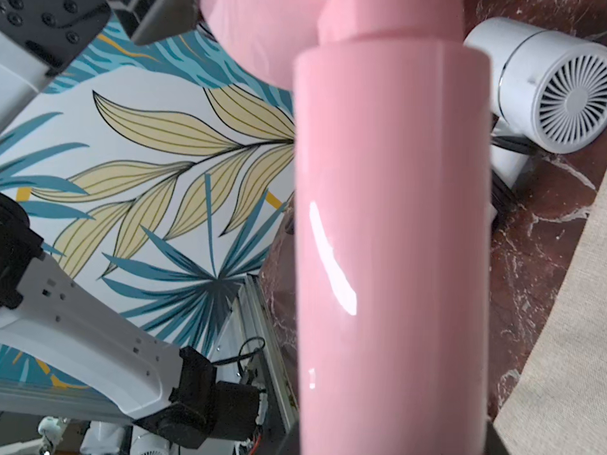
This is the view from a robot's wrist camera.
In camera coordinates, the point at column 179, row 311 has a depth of 89 cm.
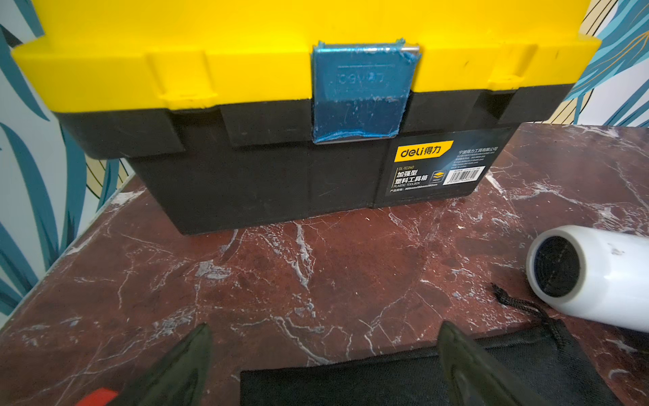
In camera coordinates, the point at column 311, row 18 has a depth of 12 cm.
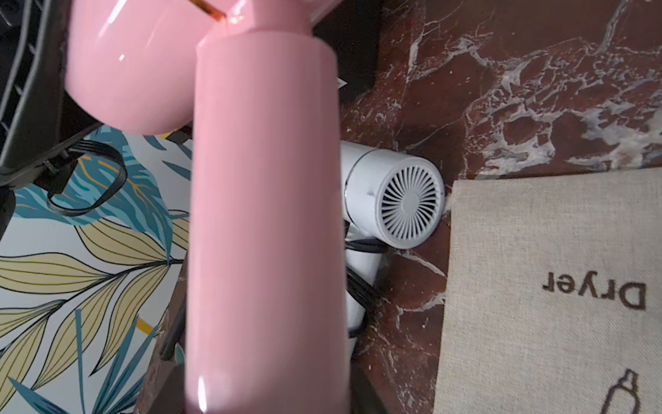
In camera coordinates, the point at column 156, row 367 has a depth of 71 cm.
